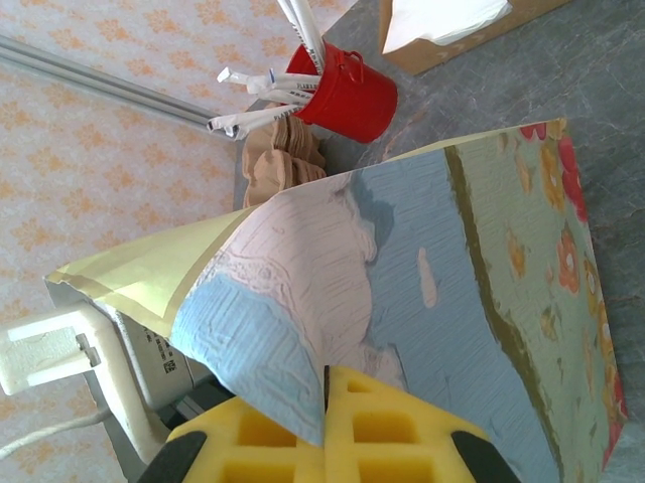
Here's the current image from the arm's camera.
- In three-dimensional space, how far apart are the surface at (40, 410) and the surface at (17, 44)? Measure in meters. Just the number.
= 0.646
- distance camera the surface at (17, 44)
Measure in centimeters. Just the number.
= 71.0
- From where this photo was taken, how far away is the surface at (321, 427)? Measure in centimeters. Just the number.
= 6.5
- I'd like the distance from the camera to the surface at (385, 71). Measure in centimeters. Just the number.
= 52.1
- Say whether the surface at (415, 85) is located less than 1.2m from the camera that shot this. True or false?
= true
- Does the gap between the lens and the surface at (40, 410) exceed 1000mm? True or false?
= false
